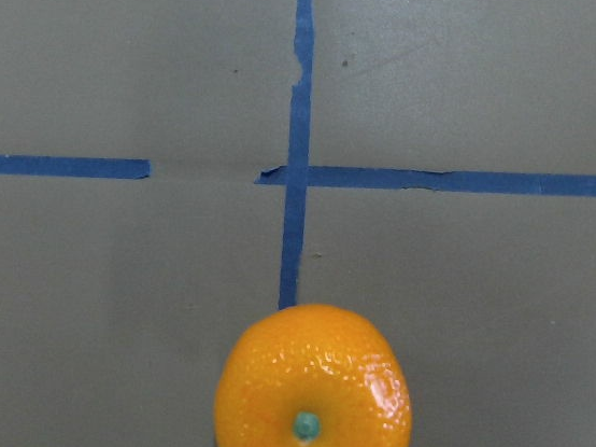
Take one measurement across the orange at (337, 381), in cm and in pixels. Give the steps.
Real size: about 6.9 cm
Endpoints: (220, 381), (405, 381)
Size in the image = 405 - 220 = 185 px
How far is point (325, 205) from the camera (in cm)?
23.4
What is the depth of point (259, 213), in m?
0.236
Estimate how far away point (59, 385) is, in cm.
22.9
